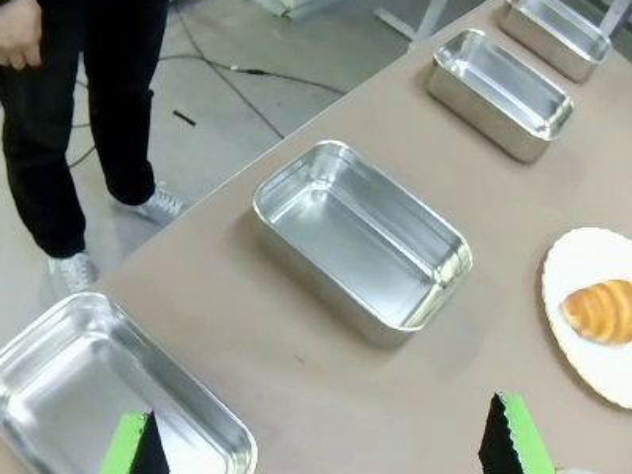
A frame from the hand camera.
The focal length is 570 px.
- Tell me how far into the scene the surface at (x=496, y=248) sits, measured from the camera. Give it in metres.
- It's 0.597 m away.
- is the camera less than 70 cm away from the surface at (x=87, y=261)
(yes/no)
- no
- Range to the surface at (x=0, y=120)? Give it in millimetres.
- About 1634 mm from the camera.
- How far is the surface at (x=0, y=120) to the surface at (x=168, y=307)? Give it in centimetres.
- They're about 152.9 cm apart.
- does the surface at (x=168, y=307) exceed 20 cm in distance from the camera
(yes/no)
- yes
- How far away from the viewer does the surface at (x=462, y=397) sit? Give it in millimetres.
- The surface at (x=462, y=397) sits about 490 mm away.
